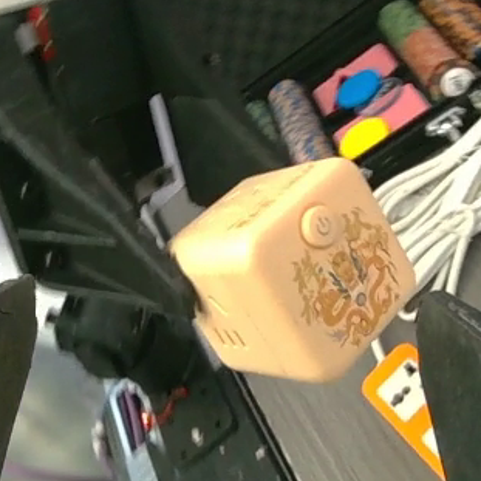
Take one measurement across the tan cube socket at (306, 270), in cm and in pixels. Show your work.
Physical size ≈ 7.1 cm
Opposite edges: (200, 328), (389, 226)
Size in pixels = √((389 − 200)² + (328 − 226)²) = 215 px
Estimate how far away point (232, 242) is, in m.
0.194
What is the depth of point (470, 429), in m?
0.112
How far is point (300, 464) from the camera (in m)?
0.505
